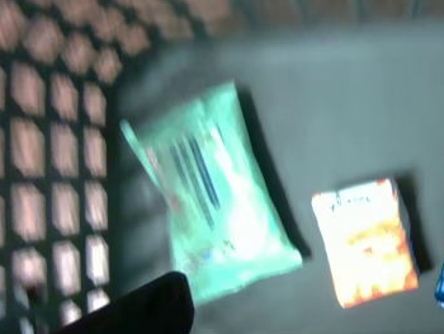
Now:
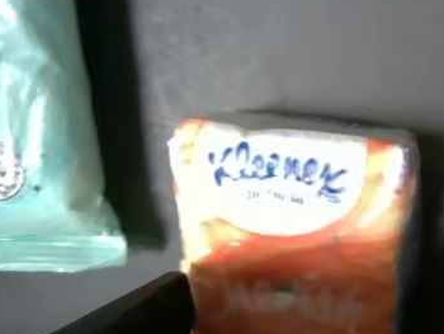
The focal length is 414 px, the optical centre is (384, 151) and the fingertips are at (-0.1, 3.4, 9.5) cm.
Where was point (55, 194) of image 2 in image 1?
[276, 241]
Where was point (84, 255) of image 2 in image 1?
[289, 264]
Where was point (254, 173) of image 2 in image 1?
[343, 203]
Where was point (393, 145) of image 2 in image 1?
[385, 180]
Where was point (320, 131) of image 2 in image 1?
[359, 187]
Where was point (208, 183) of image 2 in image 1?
[329, 216]
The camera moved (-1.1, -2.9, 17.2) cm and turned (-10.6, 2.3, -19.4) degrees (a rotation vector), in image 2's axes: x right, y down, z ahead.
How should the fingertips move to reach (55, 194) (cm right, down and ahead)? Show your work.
Match in image 1: (276, 241)
Lens distortion: small
Without the rotation = (276, 241) rotated by (10.6, -2.3, 19.4) degrees = (249, 122)
Shift in x = 249 - 55 = 194 px
Pixels from centre = 249 - 384 = -135 px
Depth = (focal length * move right - pixels from centre * move ahead) / shift = (414 * (-1.1) - (-135) * 17.2) / 194 = (-455.4 - (-2322)) / 194 = 1866.6 / 194 = 9.6 cm
Right of the camera: about -7.8 cm
Down from the camera: about 1.0 cm
From the fingertips = (right, down, depth) - fingertips = (-7.8, 1.0, 9.6) - (-0.1, 3.4, 9.5) = (-7.7, -2.4, 0.1) cm
Between the fingers? no
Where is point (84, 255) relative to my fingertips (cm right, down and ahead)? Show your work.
Match in image 1: (289, 264)
Lens distortion: small
Without the rotation = (289, 264) rotated by (10.6, -2.3, 19.4) degrees = (255, 147)
Shift in x = 255 - 84 = 171 px
Pixels from centre = 255 - 384 = -129 px
Depth = (focal length * move right - pixels from centre * move ahead) / shift = (414 * (-1.1) - (-129) * 17.2) / 171 = (-455.4 - (-2218.8)) / 171 = 1763.4 / 171 = 10.3 cm
Right of the camera = (x - centre x) * depth / focal length = (84 - 384) * 10.3 / 414 = -7.5 cm
Down from the camera = (y - centre y) * depth / focal length = (255 - 151) * 10.3 / 414 = 2.6 cm
From the fingertips = (right, down, depth) - fingertips = (-7.5, 2.6, 10.3) - (-0.1, 3.4, 9.5) = (-7.4, -0.8, 0.8) cm
Between the fingers? no
